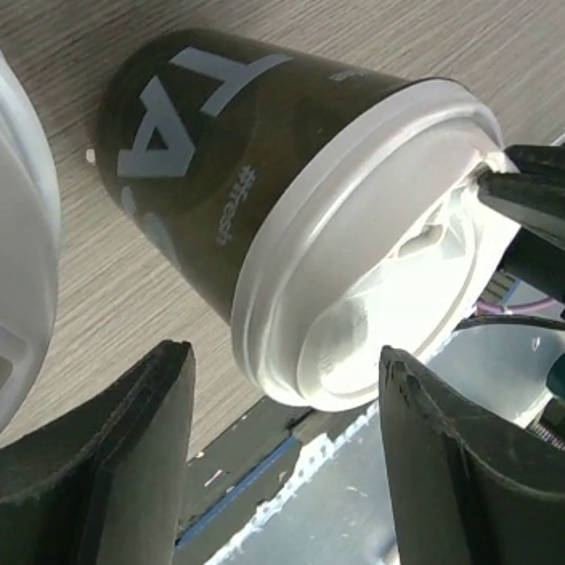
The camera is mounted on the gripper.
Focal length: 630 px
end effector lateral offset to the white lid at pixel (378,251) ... 1.9 centimetres to the right
